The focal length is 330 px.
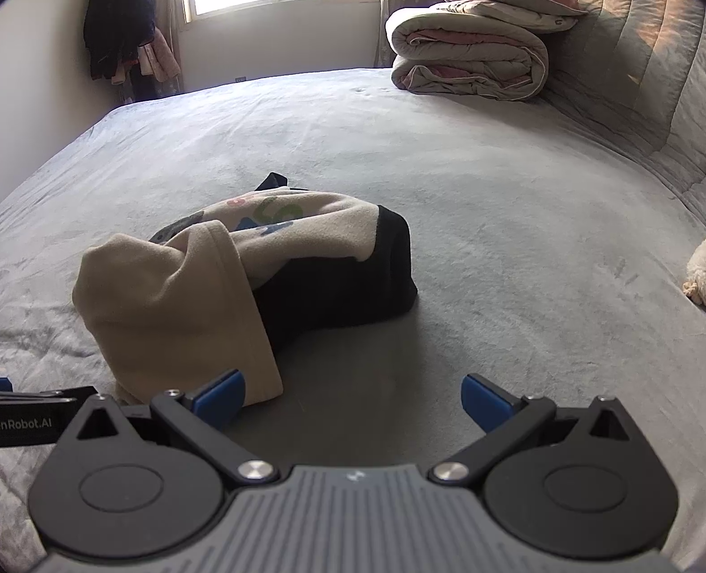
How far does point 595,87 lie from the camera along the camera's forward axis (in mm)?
639

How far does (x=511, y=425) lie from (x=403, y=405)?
0.143 m

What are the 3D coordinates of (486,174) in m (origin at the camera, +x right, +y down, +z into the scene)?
(0.196, -0.166, 0.443)

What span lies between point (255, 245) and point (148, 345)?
3.41 inches

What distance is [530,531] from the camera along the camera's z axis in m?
0.037

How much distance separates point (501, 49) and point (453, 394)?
1030mm

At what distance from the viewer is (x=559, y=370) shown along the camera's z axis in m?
0.215

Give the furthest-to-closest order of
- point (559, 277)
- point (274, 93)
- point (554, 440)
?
point (274, 93)
point (559, 277)
point (554, 440)

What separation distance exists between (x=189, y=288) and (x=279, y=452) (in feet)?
0.369

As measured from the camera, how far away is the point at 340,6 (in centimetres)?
174.2

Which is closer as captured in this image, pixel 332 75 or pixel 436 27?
pixel 436 27

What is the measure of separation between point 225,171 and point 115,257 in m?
0.383

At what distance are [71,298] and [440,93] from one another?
101.2 cm

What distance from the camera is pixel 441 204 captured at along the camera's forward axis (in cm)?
38.5

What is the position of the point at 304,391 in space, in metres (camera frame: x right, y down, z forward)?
(-0.033, 0.071, 0.216)

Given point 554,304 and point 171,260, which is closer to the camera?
point 171,260

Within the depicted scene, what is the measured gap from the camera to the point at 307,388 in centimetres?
21.8

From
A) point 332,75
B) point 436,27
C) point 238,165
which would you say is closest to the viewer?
point 238,165

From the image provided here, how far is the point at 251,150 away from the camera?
1.789ft

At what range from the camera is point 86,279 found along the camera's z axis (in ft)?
0.484

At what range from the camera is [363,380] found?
0.727 ft

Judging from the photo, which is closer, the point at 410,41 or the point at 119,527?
the point at 119,527

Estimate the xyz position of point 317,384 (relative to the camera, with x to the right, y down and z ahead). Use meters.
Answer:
(-0.024, 0.067, 0.221)
